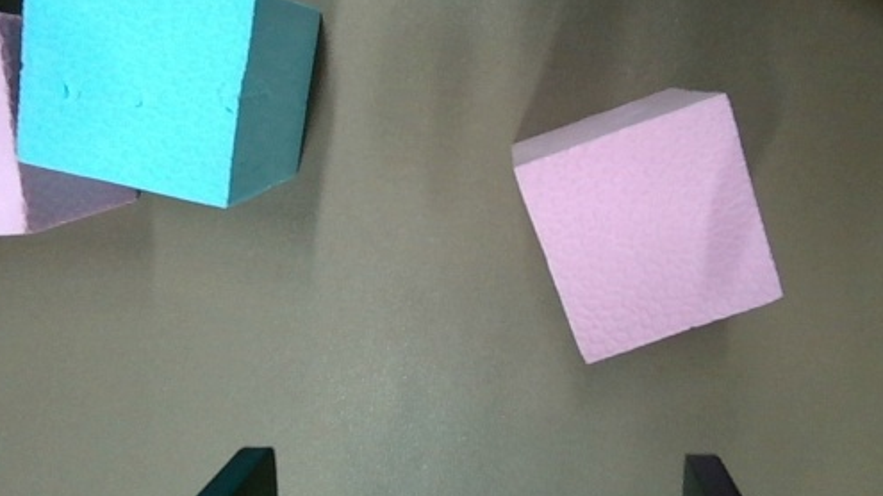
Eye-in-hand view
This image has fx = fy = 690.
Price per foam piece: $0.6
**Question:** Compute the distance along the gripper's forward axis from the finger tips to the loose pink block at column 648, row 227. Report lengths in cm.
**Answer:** 2.8 centimeters.

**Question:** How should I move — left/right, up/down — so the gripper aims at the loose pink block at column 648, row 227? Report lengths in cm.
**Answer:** Right 4.4 centimeters, up 6.0 centimeters.

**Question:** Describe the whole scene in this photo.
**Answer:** A pink block sits on the right of a plain grey-brown surface, and a bright turquoise block is at the upper left with another pink block partly hidden beside it. Two dark gripper tips poke in at the bottom edge.

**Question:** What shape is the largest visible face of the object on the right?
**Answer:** Roughly square

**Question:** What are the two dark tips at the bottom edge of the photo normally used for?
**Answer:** Gripping and picking up objects

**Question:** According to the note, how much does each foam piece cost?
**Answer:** Each foam piece costs $0.6.

